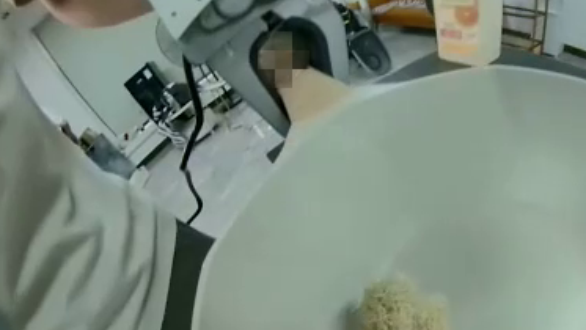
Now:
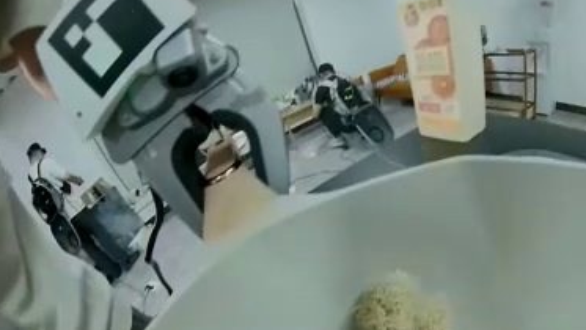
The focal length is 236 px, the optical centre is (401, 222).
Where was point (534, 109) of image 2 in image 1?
[542, 48]
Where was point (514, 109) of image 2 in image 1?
[521, 45]
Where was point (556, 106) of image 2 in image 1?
[564, 48]
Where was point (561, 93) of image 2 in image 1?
[571, 36]
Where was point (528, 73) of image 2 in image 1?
[539, 11]
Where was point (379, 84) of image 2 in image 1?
[377, 9]
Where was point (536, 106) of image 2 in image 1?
[544, 45]
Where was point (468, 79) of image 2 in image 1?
[490, 11]
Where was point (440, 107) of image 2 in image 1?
[462, 34]
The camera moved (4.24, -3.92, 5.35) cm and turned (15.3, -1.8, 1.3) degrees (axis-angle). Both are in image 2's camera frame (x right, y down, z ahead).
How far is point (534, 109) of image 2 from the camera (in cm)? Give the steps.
Match in image 1: (542, 48)
Lens distortion: too large to triangulate
Depth by eye ~ 209.2 cm
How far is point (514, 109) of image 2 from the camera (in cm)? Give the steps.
Match in image 1: (521, 45)
Lens distortion: too large to triangulate
Depth by eye ~ 206.0 cm
